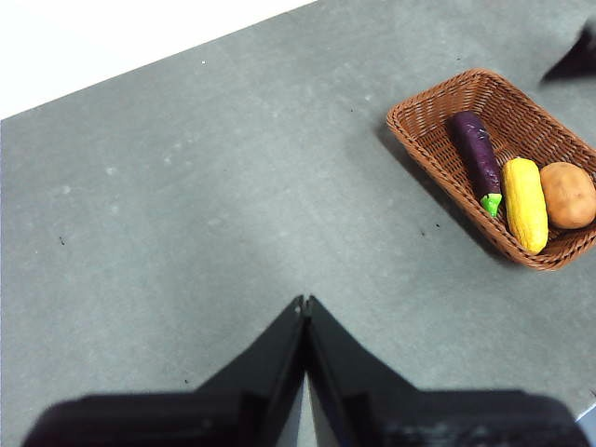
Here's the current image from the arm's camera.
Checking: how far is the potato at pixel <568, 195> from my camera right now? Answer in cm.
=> Maybe 51 centimetres.
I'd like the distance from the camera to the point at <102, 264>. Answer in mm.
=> Estimated at 542 millimetres.
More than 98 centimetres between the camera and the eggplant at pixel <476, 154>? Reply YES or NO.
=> NO
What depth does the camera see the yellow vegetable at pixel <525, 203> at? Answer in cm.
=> That's 51 centimetres.
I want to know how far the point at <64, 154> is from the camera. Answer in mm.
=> It's about 644 millimetres away.
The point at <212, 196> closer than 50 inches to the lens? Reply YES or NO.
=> YES
